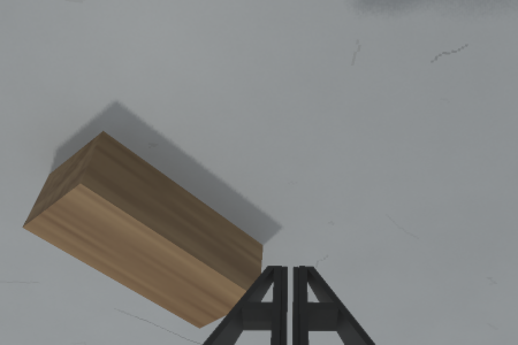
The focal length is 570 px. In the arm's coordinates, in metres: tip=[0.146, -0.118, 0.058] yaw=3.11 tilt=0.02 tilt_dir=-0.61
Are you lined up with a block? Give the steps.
Block: pixel (145, 232)
Where the gripper would land: (295, 105)
Error right in the image ≈ -0.045 m
Error up in the image ≈ -0.032 m
Image right, in the arm's axes = (cos(yaw), sin(yaw)) = (cos(3.11), sin(3.11)) = (-1.000, 0.032)
Image up, in the arm's axes = (-sin(yaw), cos(yaw)) = (-0.032, -1.000)
Move = error right × image right + error up × image up = -0.045 × (-1.000, 0.032) + (-0.032) × (-0.032, -1.000) = (0.046, 0.031) m
New position = tip + move = (0.146, -0.118) + (0.046, 0.031) = (0.192, -0.087) m
Length of the move = √(0.046² + 0.031²) = 0.055 m
Lined up (within 0.02 m)? 0.055 ≥ 0.02, so no
